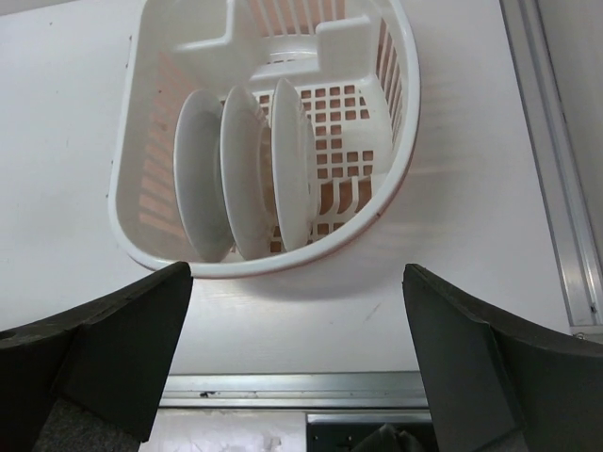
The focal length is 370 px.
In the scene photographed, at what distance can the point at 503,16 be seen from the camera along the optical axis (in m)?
0.548

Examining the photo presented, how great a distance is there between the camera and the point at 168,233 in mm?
456

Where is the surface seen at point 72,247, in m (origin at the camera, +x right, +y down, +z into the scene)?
(-0.375, 0.037, 0.577)

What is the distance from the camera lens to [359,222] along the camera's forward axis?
334 millimetres

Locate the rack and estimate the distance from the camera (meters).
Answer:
(283, 264), 0.339 meters

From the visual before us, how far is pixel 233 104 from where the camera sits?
1.139 feet

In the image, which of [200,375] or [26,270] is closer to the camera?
[200,375]

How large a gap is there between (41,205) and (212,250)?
42.2 centimetres

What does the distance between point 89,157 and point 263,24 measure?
14.16 inches

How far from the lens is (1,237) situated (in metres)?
0.605

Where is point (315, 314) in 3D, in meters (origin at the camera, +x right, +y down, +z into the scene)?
(0.007, 0.120, 0.484)

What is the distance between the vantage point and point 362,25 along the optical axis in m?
0.459

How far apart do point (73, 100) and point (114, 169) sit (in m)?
0.370

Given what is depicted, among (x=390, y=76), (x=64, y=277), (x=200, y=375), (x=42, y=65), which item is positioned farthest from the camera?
(x=42, y=65)

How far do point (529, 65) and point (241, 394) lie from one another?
0.607 metres

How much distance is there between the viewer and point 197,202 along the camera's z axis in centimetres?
35.3

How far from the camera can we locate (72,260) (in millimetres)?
571

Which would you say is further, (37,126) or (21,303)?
(37,126)
